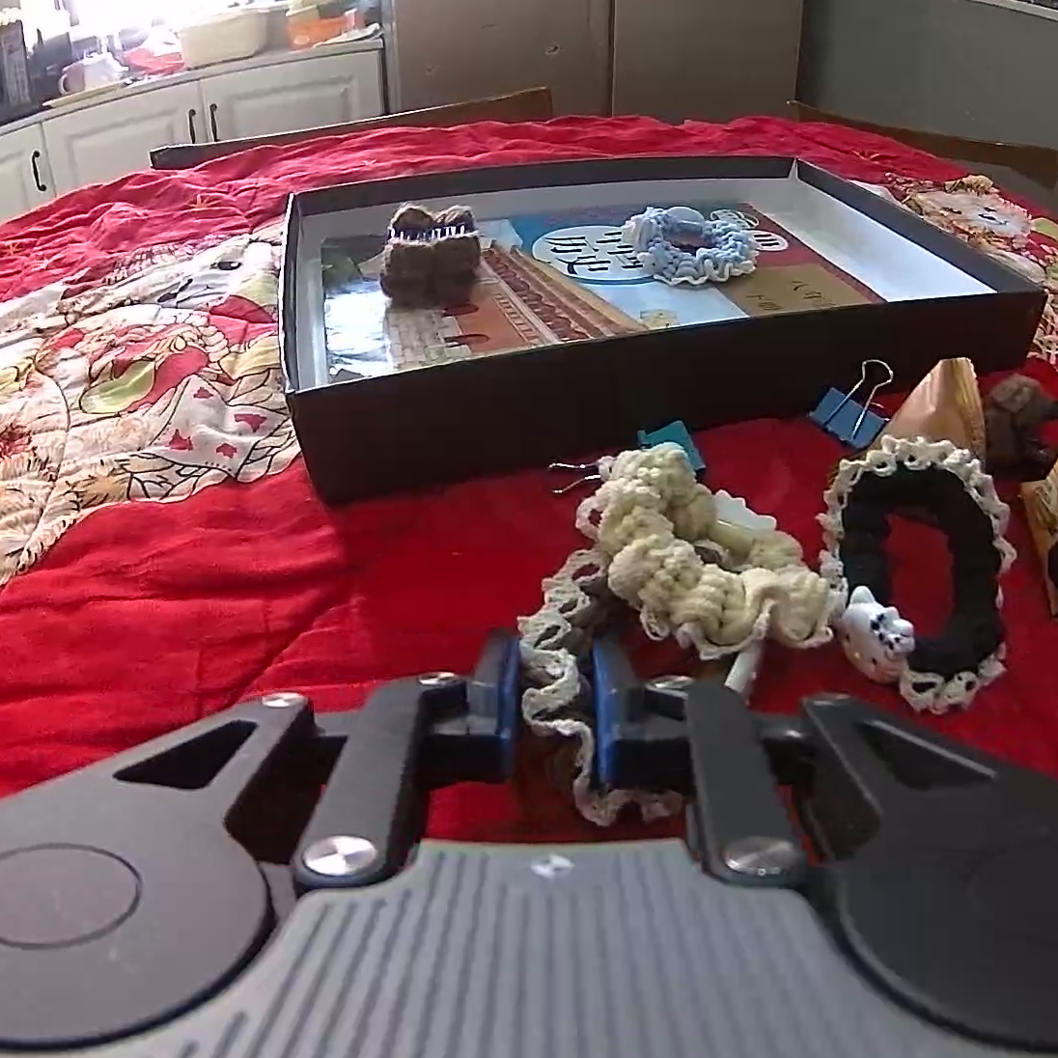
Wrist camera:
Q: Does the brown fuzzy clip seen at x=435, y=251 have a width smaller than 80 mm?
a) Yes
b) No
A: a) Yes
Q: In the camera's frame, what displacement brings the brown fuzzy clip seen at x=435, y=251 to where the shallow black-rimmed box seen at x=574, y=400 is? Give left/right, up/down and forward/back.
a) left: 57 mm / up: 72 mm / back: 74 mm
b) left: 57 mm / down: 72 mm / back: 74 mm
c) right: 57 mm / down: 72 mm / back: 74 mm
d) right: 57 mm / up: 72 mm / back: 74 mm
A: c) right: 57 mm / down: 72 mm / back: 74 mm
